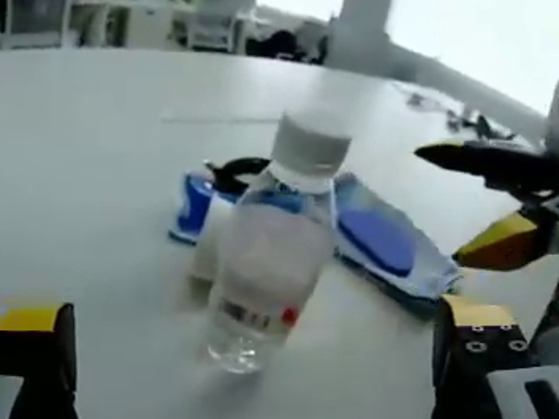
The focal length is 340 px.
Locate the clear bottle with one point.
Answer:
(266, 249)

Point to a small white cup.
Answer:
(214, 245)

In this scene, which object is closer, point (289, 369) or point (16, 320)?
point (16, 320)

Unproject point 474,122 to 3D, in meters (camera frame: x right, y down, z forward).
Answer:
(0.879, -0.352, 1.285)

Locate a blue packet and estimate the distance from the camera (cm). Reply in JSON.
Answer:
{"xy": [192, 209], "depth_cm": 32.5}

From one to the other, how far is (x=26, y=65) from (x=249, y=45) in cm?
241.5

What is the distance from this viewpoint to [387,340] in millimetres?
272

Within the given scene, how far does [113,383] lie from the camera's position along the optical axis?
7.09 inches

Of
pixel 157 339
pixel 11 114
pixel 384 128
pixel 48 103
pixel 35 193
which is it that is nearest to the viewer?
pixel 157 339

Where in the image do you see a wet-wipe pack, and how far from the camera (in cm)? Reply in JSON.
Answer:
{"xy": [385, 245], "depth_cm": 36.7}

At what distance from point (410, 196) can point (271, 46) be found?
2.46 m

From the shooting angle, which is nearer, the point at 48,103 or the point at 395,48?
the point at 48,103

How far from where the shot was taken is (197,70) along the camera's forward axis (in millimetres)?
837

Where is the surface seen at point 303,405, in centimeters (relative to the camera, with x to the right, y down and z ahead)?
(2.0, 13.8, 20.7)

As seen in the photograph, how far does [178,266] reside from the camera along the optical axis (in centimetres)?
28.4

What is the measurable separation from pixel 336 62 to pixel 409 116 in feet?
2.32

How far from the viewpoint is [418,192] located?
54.0 cm

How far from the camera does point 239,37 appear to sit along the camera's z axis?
9.706 feet

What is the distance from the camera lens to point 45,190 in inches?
11.87

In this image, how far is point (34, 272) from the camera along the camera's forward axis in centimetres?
22.1

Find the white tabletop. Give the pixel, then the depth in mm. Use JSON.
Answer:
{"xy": [21, 185], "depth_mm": 294}

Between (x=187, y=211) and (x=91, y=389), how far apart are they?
19.7cm
